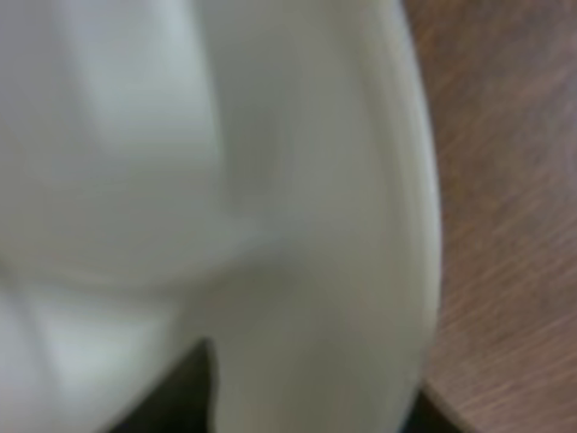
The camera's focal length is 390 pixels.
extra depth of the spot at <152, 384> over the spot at <423, 143> = 5 cm
the spot at <231, 63> distance to camera = 9 cm
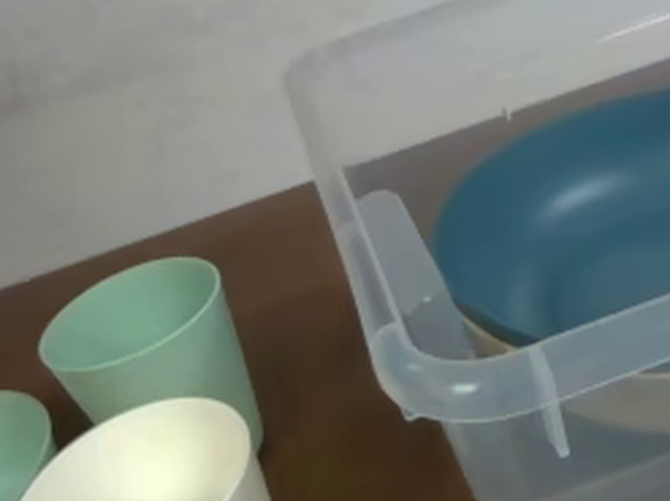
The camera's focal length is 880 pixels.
extra depth of the spot at <454, 467> over the container located at <405, 347> = 16 cm
the spot at <185, 55> distance to camera = 59 cm
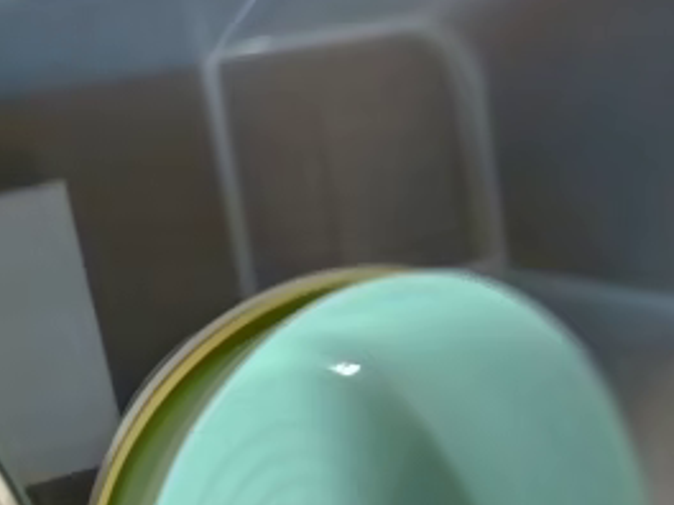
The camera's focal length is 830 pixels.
the spot at <279, 47> distance to camera = 22 cm
